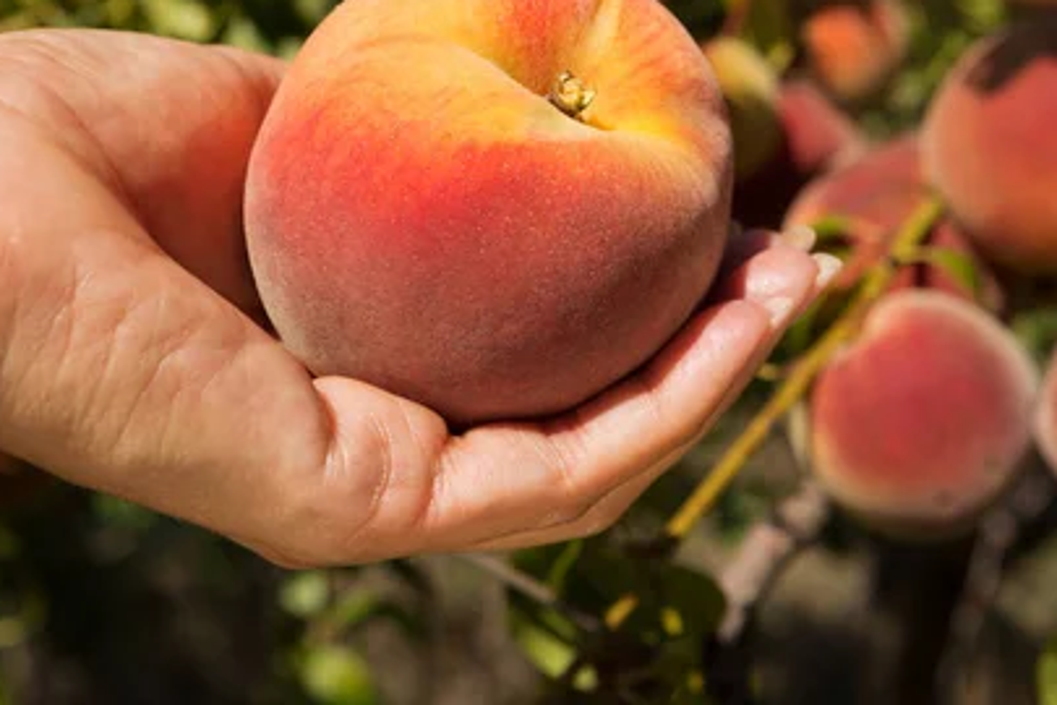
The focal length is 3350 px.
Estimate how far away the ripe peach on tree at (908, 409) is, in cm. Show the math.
Edges: (922, 289), (922, 531)
Actual span ≈ 6.3 cm
Span in the image = 531 − 289 = 242 px
Distance from the camera = focal length × actual span / span in the image = 3350 × 6.3 / 242 = 87.2 cm
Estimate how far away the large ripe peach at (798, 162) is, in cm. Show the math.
Edges: (734, 218), (841, 111)
Actual span ≈ 4.3 cm
Span in the image = √((841 − 734)² + (218 − 111)²) = 151 px
Distance from the camera = focal length × actual span / span in the image = 3350 × 4.3 / 151 = 95.4 cm
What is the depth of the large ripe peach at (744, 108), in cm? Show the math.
Edges: (721, 35), (755, 175)
Actual span ≈ 3.8 cm
Span in the image = √((755 − 721)² + (175 − 35)²) = 144 px
Distance from the camera = focal length × actual span / span in the image = 3350 × 3.8 / 144 = 88.4 cm
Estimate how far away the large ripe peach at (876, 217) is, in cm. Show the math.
Edges: (895, 139), (993, 309)
Actual span ≈ 5.3 cm
Span in the image = √((993 − 895)² + (309 − 139)²) = 196 px
Distance from the camera = focal length × actual span / span in the image = 3350 × 5.3 / 196 = 90.6 cm
